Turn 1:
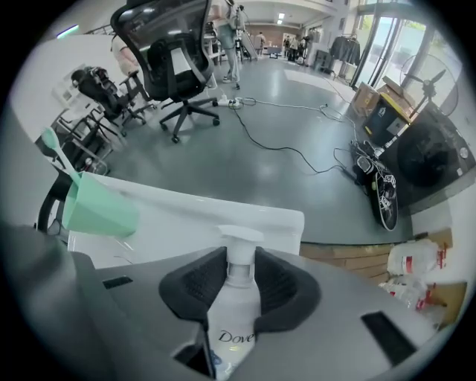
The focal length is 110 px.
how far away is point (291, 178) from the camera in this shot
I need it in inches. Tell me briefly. That's 27.7 inches.
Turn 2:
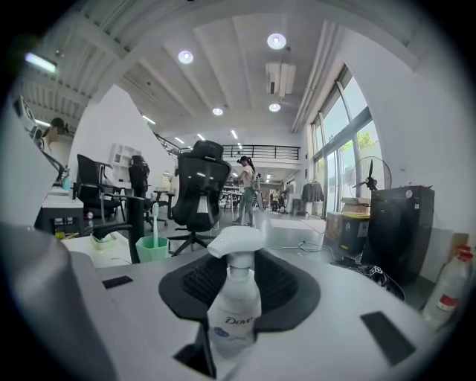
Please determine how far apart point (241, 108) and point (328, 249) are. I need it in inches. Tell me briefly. Just about 291.7 inches.
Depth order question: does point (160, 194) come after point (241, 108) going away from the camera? No
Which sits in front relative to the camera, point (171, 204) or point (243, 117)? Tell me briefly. It looks like point (171, 204) is nearer.
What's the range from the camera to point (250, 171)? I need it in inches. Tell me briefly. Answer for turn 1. Maybe 28.9 inches.
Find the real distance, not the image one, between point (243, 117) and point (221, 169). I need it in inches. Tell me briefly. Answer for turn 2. My estimate is 258.6 inches.
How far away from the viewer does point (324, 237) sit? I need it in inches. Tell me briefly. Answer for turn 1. Roughly 21.7 inches from the viewpoint.
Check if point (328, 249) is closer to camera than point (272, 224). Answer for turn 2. Yes
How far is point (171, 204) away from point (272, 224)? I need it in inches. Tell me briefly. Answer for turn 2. Roughly 97.9 inches in a straight line.
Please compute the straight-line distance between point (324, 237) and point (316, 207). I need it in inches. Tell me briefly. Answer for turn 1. Somewhere around 7.3 inches.
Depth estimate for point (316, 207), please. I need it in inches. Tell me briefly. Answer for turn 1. 24.6 inches, roughly.
